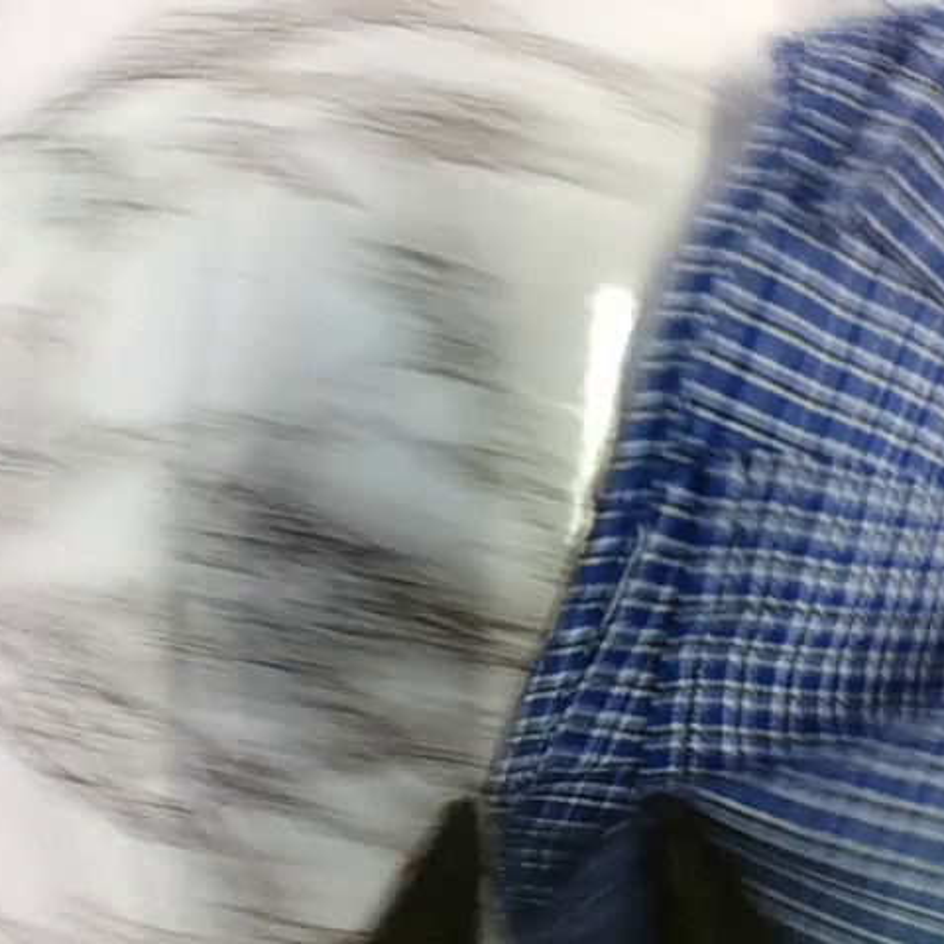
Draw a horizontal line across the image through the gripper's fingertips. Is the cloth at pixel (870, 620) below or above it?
above
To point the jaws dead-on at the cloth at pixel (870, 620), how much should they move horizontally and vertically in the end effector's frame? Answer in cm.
right: 4.4 cm and up: 3.2 cm
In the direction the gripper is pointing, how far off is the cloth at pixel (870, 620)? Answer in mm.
about 10 mm
